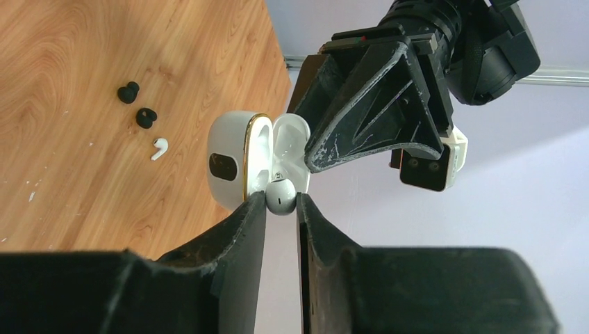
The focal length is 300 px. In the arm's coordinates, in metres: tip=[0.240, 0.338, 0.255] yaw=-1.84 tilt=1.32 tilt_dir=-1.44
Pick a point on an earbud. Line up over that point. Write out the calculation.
Earbud: pixel (280, 191)
Where the gripper would land: (279, 201)
Offset right in the image ≈ -0.001 m
Offset up in the image ≈ 0.006 m
Image right, in the arm's axes = (cos(yaw), sin(yaw)) = (cos(-1.84), sin(-1.84)) = (-0.266, -0.964)
Image up, in the arm's axes = (-sin(yaw), cos(yaw)) = (0.964, -0.266)
Move = offset right × image right + offset up × image up = -0.001 × (-0.266, -0.964) + 0.006 × (0.964, -0.266) = (0.006, -0.001) m
New position = tip + move = (0.240, 0.338) + (0.006, -0.001) = (0.246, 0.337) m
Length of the move = √(0.006² + (-0.001)²) = 0.006 m
Lined up already (within 0.02 m)? 0.006 < 0.02, so yes
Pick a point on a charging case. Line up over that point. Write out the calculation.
Charging case: pixel (254, 146)
Where the gripper would land: (279, 201)
Offset right in the image ≈ 0.003 m
Offset up in the image ≈ 0.028 m
Image right, in the arm's axes = (cos(yaw), sin(yaw)) = (cos(-1.84), sin(-1.84)) = (-0.266, -0.964)
Image up, in the arm's axes = (-sin(yaw), cos(yaw)) = (0.964, -0.266)
Move = offset right × image right + offset up × image up = 0.003 × (-0.266, -0.964) + 0.028 × (0.964, -0.266) = (0.026, -0.010) m
New position = tip + move = (0.240, 0.338) + (0.026, -0.010) = (0.266, 0.328) m
Length of the move = √(0.026² + (-0.010)²) = 0.028 m
Lined up already (within 0.02 m)? 0.028 ≥ 0.02, so no
